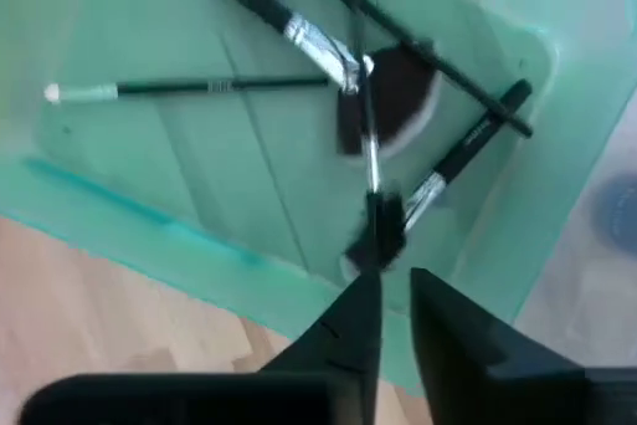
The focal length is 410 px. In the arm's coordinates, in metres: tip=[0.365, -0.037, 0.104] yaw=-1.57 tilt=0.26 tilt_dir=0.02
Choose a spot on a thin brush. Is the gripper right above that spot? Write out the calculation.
Thin brush: at (414, 44)
Going straight down, the gripper lands at: (386, 235)
Offset right in the picture ≈ 0.013 m
Offset up in the picture ≈ 0.099 m
Picture right, in the arm's axes = (cos(yaw), sin(yaw)) = (cos(-1.57), sin(-1.57)) = (0.001, -1.000)
Picture up, in the arm's axes = (-sin(yaw), cos(yaw)) = (1.000, 0.001)
Move = offset right × picture right + offset up × picture up = 0.013 × (0.001, -1.000) + 0.099 × (1.000, 0.001) = (0.099, -0.013) m
Goal = tip + move = (0.365, -0.037) + (0.099, -0.013) = (0.464, -0.050) m
Length of the move = √(0.099² + (-0.013)²) = 0.100 m
Lined up (within 0.02 m)? 0.100 ≥ 0.02, so no
